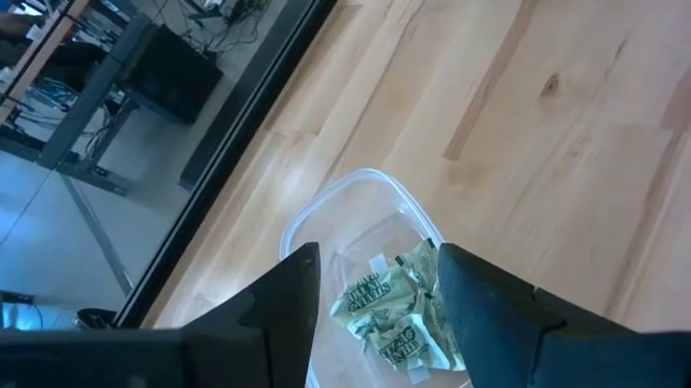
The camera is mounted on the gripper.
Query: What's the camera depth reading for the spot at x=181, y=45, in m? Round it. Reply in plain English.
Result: About 2.1 metres from the camera.
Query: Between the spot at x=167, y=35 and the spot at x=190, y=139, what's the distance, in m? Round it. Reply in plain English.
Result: roughly 0.6 metres
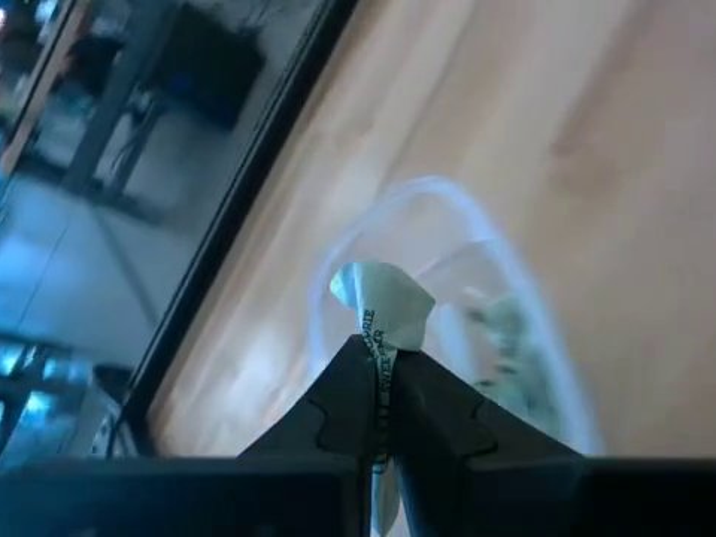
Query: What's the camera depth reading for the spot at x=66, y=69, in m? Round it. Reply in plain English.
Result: About 2.4 metres from the camera.
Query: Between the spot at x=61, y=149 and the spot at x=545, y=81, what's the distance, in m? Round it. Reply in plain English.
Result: roughly 2.9 metres
